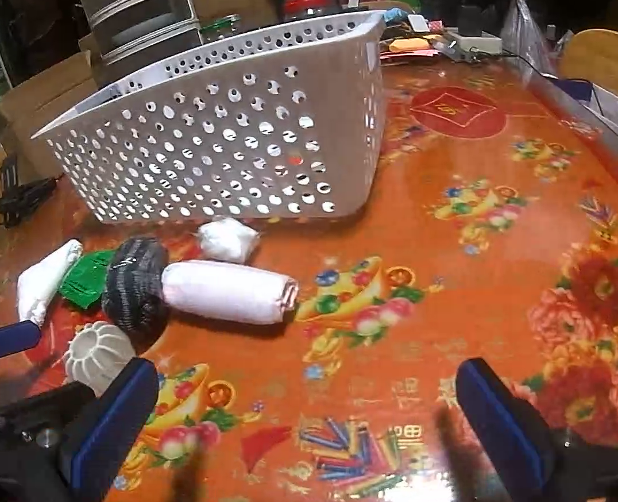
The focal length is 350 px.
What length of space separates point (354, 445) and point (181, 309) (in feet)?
0.39

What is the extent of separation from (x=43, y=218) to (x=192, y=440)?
0.45 meters

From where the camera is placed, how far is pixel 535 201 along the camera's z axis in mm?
216

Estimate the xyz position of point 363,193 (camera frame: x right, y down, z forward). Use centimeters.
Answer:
(3.6, -3.7, 22.7)

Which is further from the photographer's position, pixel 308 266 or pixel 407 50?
pixel 407 50

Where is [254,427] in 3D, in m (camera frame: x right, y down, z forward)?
(-0.025, 0.080, 0.146)

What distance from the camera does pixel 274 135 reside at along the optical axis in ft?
0.62

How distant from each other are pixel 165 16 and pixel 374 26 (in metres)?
0.65

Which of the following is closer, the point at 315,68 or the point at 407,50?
the point at 315,68

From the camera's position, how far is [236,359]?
0.18 m

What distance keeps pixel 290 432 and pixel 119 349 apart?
97 millimetres

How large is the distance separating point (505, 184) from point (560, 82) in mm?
439

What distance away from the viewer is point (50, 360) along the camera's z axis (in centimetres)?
20.1

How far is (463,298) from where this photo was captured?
0.570ft

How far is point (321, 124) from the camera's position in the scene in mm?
179

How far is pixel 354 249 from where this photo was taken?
0.22 m

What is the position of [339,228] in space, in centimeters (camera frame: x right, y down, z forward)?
(2.1, -1.5, 23.7)

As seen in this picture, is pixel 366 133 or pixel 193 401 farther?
pixel 366 133

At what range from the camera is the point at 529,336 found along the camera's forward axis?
0.15 metres

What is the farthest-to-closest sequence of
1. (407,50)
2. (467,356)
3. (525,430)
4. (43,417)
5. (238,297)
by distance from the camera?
(407,50) > (238,297) > (467,356) > (43,417) > (525,430)

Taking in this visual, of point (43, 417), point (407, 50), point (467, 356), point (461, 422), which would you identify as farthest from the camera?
point (407, 50)

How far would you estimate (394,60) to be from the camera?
540 mm

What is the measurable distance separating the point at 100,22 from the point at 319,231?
70.9 centimetres
